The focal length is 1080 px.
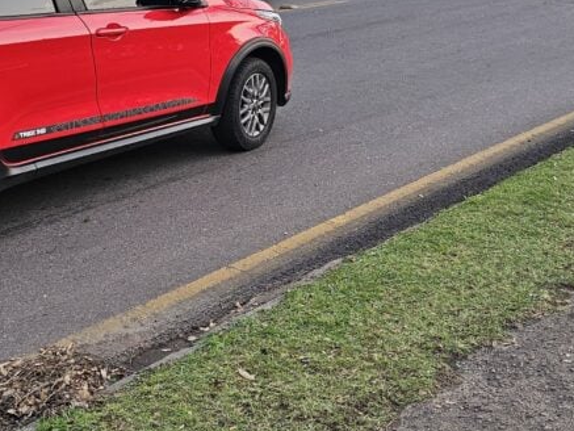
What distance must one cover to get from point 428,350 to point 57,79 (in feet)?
9.29

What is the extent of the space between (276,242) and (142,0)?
186 centimetres

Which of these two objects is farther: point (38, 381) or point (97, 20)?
point (97, 20)

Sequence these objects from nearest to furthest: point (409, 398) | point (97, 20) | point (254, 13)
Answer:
1. point (409, 398)
2. point (97, 20)
3. point (254, 13)

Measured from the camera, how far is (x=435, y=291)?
191 inches

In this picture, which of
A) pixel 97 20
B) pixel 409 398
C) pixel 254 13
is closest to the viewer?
pixel 409 398

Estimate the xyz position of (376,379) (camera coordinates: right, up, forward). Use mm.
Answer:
(338, -604, 4082)

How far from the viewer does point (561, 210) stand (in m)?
5.98

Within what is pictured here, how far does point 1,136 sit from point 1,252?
2.01 feet

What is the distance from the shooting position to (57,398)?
419 centimetres

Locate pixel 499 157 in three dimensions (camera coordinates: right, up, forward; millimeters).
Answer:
(1506, 412, 7528)

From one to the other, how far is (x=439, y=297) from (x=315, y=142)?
3.35 metres

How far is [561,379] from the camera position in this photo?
4146mm

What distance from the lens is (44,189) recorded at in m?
6.93

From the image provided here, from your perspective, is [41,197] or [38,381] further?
[41,197]

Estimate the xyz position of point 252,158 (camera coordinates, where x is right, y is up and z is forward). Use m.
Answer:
(-0.23, 0.41, 7.59)

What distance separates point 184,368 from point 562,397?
1.43 m

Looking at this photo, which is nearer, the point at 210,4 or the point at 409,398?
the point at 409,398

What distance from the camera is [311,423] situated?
379 cm

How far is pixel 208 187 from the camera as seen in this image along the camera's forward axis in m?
6.95

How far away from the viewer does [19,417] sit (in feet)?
13.4

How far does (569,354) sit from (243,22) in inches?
152

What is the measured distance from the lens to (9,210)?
6524 millimetres
